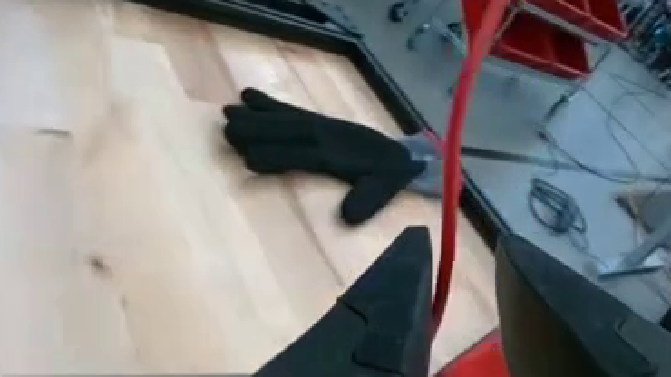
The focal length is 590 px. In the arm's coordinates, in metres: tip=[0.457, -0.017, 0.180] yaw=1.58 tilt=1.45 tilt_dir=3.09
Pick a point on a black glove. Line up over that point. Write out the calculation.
Black glove: pixel (285, 140)
Where the gripper would land: below the image
Error right in the image ~ -0.027 m
Error up in the image ~ 0.292 m
Image right, in the arm's axes = (cos(yaw), sin(yaw)) = (cos(1.58), sin(1.58)) = (-0.009, 1.000)
Image up, in the arm's axes = (-sin(yaw), cos(yaw)) = (-1.000, -0.009)
Move = error right * image right + error up * image up = -0.027 * (-0.009, 1.000) + 0.292 * (-1.000, -0.009) = (-0.292, -0.030) m
Target = tip + move = (0.457, -0.017) + (-0.292, -0.030) = (0.165, -0.047) m
Distance to move = sqrt((-0.292)**2 + (-0.030)**2) = 0.294 m
Already lined up (within 0.02 m)? 0.294 >= 0.02, so no
